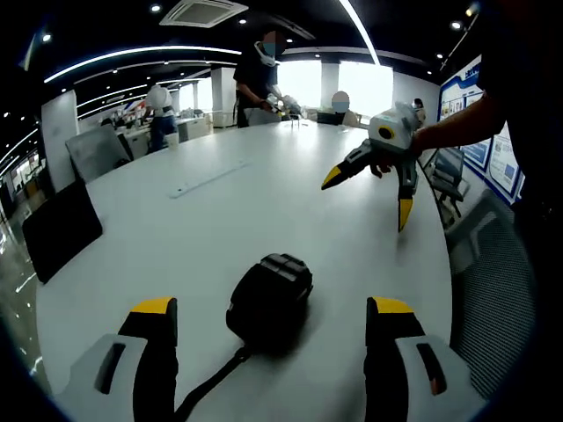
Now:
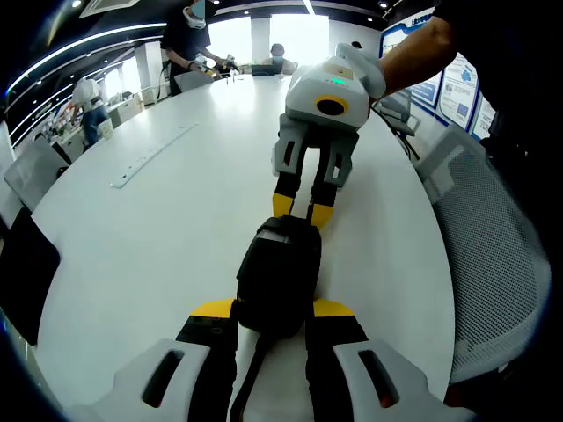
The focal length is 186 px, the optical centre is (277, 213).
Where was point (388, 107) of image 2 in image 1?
[443, 170]
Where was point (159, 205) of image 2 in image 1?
[205, 223]
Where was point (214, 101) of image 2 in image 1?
[277, 142]
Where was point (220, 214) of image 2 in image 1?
[254, 244]
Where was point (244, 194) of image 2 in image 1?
[280, 234]
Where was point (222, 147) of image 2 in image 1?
[273, 188]
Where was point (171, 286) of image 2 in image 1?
[193, 287]
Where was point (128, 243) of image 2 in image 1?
[169, 243]
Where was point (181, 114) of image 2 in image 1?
[244, 148]
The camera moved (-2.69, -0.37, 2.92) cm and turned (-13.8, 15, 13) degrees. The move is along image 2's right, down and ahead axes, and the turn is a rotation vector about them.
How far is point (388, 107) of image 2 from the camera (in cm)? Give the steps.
Match in image 1: (443, 170)
Lens distortion: too large to triangulate
Depth by eye ≈ 204.9 cm
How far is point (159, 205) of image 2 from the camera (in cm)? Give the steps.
Match in image 1: (205, 223)
Lens distortion: too large to triangulate
Depth by eye ≈ 24.3 cm
